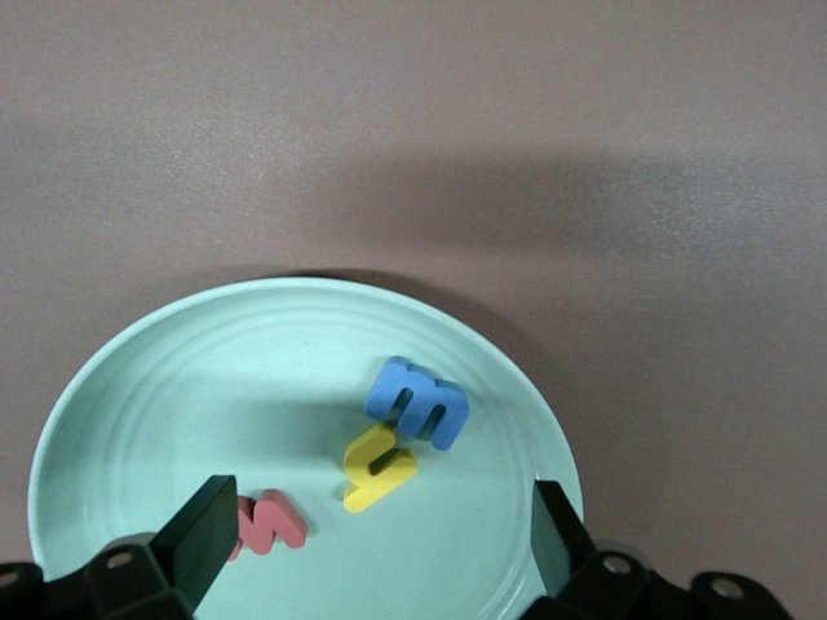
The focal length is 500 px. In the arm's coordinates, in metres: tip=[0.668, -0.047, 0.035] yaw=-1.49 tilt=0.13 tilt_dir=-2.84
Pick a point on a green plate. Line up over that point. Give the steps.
Green plate: pixel (242, 380)
Spot straight below the gripper: (388, 461)
Gap right in the picture: about -0.055 m
Gap up in the picture: about 0.033 m
Picture right, in the arm's axes = (cos(yaw), sin(yaw)) = (cos(-1.49), sin(-1.49)) = (0.081, -0.997)
Picture up, in the arm's axes = (-sin(yaw), cos(yaw)) = (0.997, 0.081)
Move = gap right * picture right + gap up * picture up = -0.055 * (0.081, -0.997) + 0.033 * (0.997, 0.081) = (0.028, 0.058) m
Goal = tip + move = (0.668, -0.047) + (0.028, 0.058) = (0.696, 0.011) m
Distance to move = sqrt(0.028^2 + 0.058^2) = 0.064 m
Lined up before the move (within 0.02 m)? 0.064 >= 0.02, so no
